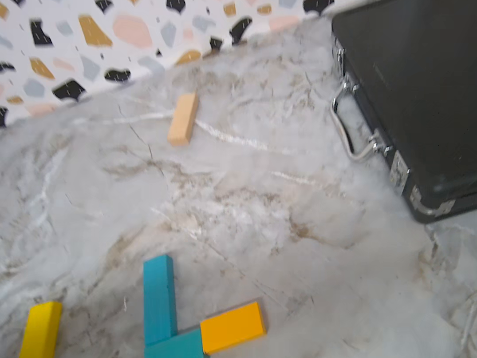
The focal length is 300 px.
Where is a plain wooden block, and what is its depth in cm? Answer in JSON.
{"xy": [187, 103], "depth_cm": 46.1}
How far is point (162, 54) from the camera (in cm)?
55.9
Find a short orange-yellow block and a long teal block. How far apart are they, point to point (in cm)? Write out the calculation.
Short orange-yellow block: pixel (234, 327), depth: about 28.7 cm
Long teal block: pixel (175, 354), depth: about 28.6 cm
Difference in the image plane: about 6.2 cm
Depth difference = 28.7 - 28.6 = 0.1 cm
Distance = sqrt(difference in the image plane^2 + depth difference^2) = sqrt(6.2^2 + 0.1^2) = 6.2 cm
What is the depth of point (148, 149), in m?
0.451
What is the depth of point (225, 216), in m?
0.366
